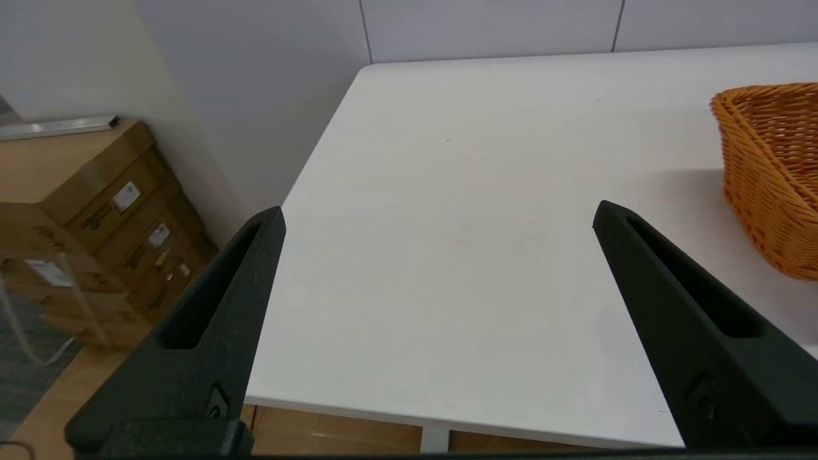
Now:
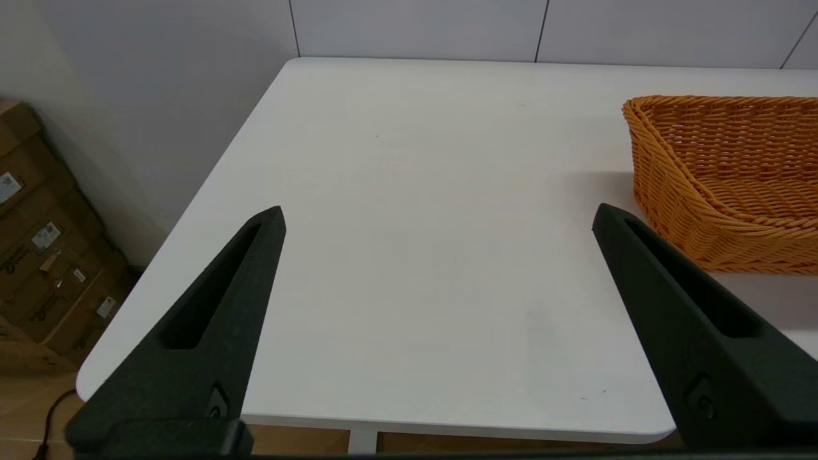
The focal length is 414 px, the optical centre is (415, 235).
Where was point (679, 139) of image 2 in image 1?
[780, 132]
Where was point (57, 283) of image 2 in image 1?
[168, 277]
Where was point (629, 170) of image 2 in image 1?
[719, 168]
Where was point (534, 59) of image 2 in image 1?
[611, 48]
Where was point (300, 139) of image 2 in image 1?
[374, 146]
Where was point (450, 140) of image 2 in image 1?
[521, 141]
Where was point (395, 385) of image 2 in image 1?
[467, 388]
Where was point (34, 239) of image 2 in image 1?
[150, 238]
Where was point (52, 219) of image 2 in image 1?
[163, 221]
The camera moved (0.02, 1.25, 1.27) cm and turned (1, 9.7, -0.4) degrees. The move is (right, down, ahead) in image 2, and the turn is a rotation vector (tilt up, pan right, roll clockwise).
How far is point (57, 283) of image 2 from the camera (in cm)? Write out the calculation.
In image 1: (168, 277)
Lens distortion: small
With the camera's turn undone = (168, 277) rotated by (-1, -9.7, 0.4) degrees = (60, 288)
Parallax in y = 288 - 283 = 5 px, too small to triangulate
Estimated depth ≈ 96.3 cm
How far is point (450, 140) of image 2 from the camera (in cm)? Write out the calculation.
In image 1: (521, 141)
Lens distortion: small
With the camera's turn undone = (521, 141) rotated by (-1, -9.7, 0.4) degrees = (449, 152)
Parallax in y = 152 - 140 = 12 px
Pixels from centre = 152 - 235 = -83 px
Depth = (focal length * move down - pixels from centre * move ahead) / parallax = (414 * 1.25 - (-83) * 1.27) / 12 = (517.5 - (-105.41)) / 12 = 622.91 / 12 = 51.9 cm
